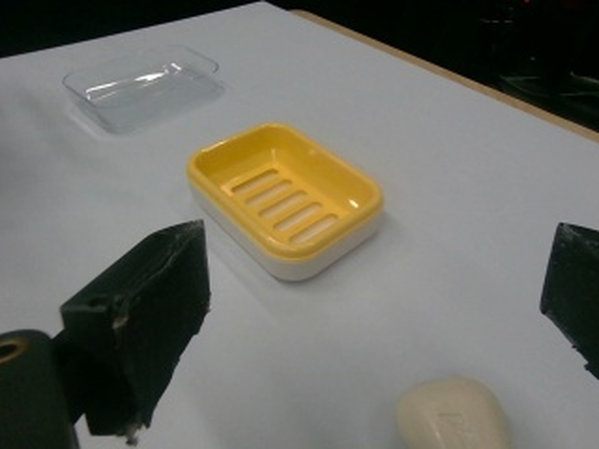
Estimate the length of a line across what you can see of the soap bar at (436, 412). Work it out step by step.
Physical size ≈ 4.9 cm
Edge pixels: (395, 412), (504, 412)
Size in pixels = 504 - 395 = 109 px
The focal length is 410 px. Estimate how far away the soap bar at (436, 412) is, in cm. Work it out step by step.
Depth = focal length × physical size / size in pixels = 410 × 4.9 / 109 = 18.4 cm
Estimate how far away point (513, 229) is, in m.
0.309
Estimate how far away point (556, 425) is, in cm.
20.7
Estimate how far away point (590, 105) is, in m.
1.768
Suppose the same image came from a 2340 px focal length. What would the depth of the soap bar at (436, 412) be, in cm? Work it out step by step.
Depth = focal length × physical size / size in pixels = 2340 × 4.9 / 109 = 105.2 cm
